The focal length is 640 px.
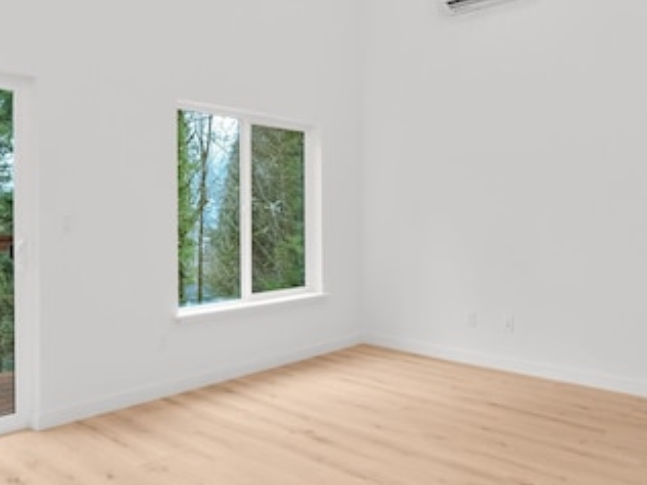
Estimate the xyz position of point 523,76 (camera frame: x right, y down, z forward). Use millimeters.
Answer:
(1444, -1210, 4618)

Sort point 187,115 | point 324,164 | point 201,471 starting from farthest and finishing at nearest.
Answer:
point 324,164
point 187,115
point 201,471

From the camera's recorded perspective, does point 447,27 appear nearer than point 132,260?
No

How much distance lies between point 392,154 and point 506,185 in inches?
41.4

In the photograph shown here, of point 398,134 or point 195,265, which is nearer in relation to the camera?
point 195,265

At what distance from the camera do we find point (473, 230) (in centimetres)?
494

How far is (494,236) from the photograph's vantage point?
484cm

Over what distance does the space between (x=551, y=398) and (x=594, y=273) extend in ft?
2.96

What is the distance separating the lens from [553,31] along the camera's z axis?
4452 millimetres

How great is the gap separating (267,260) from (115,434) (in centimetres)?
194

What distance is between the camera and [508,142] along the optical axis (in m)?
4.73

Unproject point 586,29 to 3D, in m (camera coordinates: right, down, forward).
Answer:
(1.78, -1.45, 4.31)

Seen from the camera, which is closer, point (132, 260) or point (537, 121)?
point (132, 260)

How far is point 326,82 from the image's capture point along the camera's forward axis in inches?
206

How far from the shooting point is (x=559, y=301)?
14.9 ft

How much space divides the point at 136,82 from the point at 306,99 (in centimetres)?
160

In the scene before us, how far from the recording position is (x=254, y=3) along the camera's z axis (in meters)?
4.58

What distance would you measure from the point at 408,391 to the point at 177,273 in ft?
5.55

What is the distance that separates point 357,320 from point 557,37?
277 centimetres

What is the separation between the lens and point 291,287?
5.25 metres

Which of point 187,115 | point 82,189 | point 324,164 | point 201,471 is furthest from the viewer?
point 324,164

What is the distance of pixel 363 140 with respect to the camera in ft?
18.3

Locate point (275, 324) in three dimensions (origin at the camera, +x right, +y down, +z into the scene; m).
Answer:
(-0.37, 0.61, 4.87)
